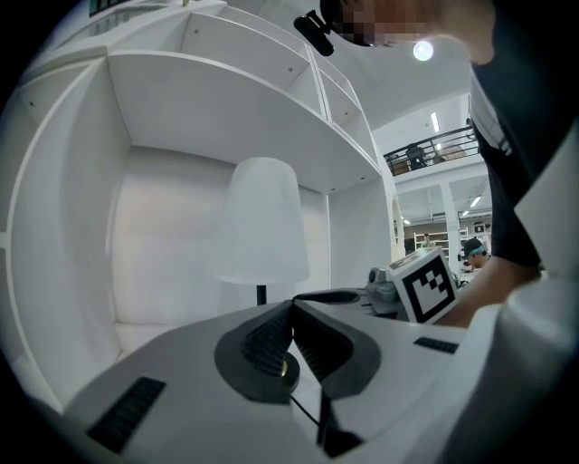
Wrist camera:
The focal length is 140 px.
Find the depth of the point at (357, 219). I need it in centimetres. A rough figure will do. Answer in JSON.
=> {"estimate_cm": 46}
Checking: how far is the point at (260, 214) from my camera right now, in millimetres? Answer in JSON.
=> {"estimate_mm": 161}
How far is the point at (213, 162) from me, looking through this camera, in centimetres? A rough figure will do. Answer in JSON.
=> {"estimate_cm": 32}
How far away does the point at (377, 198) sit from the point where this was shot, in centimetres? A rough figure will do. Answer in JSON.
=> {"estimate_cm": 40}
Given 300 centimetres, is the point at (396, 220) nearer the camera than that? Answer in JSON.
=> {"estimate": true}
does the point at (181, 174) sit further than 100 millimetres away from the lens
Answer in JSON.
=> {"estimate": true}
